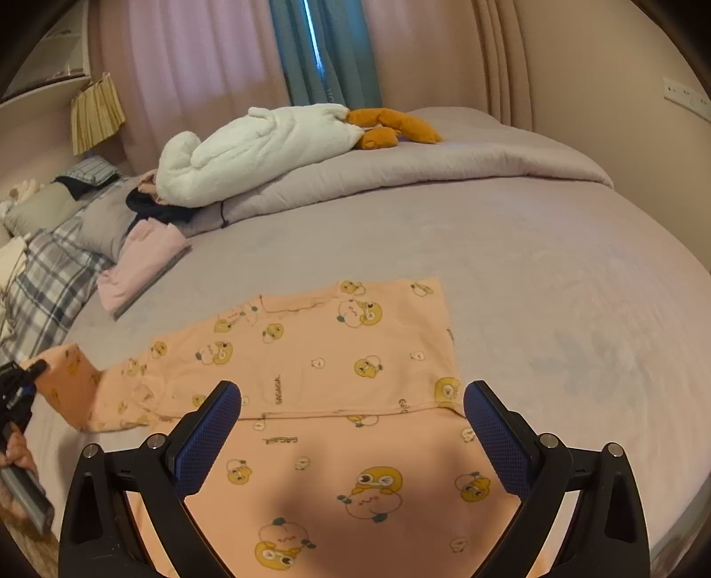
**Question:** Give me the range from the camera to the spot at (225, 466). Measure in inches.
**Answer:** 7.6 inches

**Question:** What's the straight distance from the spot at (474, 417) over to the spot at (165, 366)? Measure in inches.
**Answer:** 14.0 inches

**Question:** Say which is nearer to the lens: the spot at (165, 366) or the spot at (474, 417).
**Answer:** the spot at (474, 417)

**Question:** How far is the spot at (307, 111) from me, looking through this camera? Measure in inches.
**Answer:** 22.3 inches

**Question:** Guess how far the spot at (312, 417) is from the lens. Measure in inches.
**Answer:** 8.7 inches

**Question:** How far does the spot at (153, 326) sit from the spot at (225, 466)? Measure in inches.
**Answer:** 12.2 inches

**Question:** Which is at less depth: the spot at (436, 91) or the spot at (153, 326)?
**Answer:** the spot at (153, 326)

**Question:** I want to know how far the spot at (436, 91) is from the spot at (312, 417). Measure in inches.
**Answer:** 57.5 inches

